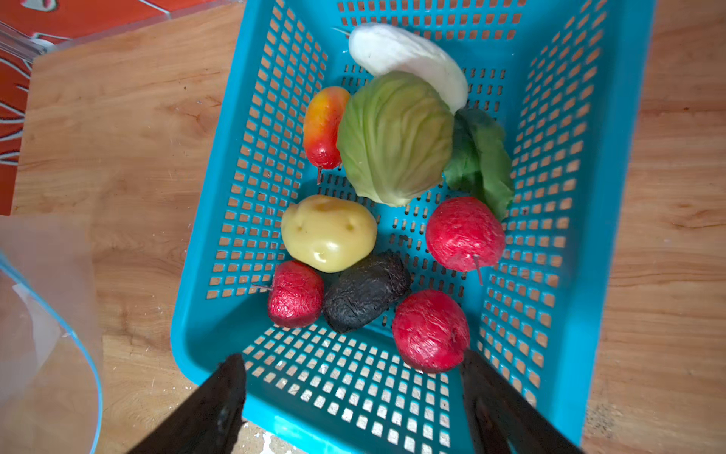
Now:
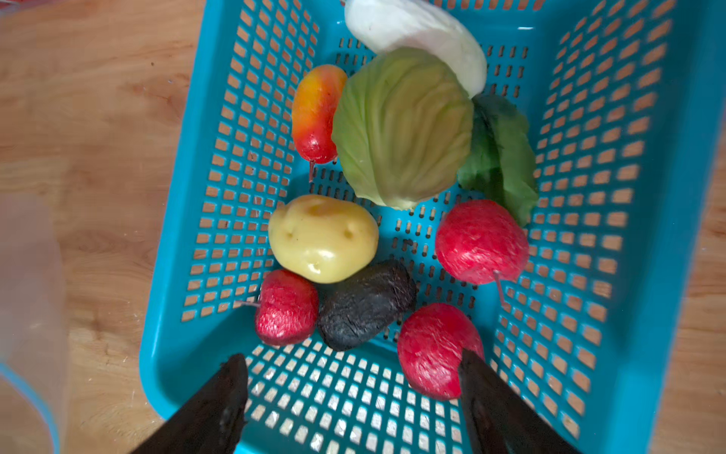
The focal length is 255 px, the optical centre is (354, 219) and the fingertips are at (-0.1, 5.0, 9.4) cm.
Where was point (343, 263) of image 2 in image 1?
[345, 254]
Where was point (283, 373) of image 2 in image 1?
[291, 350]
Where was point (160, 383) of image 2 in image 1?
[188, 351]
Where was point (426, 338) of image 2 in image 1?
[416, 315]
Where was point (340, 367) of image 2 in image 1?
[342, 348]
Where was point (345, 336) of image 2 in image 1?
[346, 317]
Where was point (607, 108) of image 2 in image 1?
[574, 123]
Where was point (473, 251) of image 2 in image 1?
[455, 238]
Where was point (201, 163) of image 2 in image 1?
[228, 166]
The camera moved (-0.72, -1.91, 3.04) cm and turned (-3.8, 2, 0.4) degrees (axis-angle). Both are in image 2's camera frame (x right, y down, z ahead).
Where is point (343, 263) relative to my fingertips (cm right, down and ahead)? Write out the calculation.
Same point in image 1: (345, 254)
Lens distortion: small
Without the rotation = (345, 254) rotated by (3.8, -2, -0.4) degrees = (336, 237)
Disparity in y = 237 - 263 = -26 px
Pixels from centre = 237 - 219 = 18 px
Depth = (focal length * move down - pixels from centre * move ahead) / disparity = (255 * (-1.91) - 18 * 3.04) / (-26) = (-487.05 - 54.72) / (-26) = -541.77 / (-26) = 20.8 cm
Right of the camera: about -0.9 cm
Down from the camera: about 3.4 cm
From the fingertips = (right, down, depth) - fingertips = (-0.9, 3.4, 20.8) - (-0.1, 5.0, 9.4) = (-0.8, -1.6, 11.4) cm
Is that point where the fingertips would close? no
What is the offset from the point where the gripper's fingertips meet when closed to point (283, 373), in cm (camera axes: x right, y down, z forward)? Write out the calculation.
Same point in image 1: (291, 350)
Lens distortion: small
Without the rotation = (291, 350) rotated by (3.8, -2, -0.4) degrees = (284, 331)
Disparity in y = 331 - 373 = -42 px
Pixels from centre = 331 - 219 = 112 px
Depth = (focal length * move down - pixels from centre * move ahead) / disparity = (255 * (-1.91) - 112 * 3.04) / (-42) = (-487.05 - 340.48) / (-42) = -827.53 / (-42) = 19.7 cm
Right of the camera: about -5.5 cm
Down from the camera: about 11.2 cm
From the fingertips = (right, down, depth) - fingertips = (-5.5, 11.2, 19.7) - (-0.1, 5.0, 9.4) = (-5.4, 6.2, 10.3) cm
Is that point where the fingertips would close? no
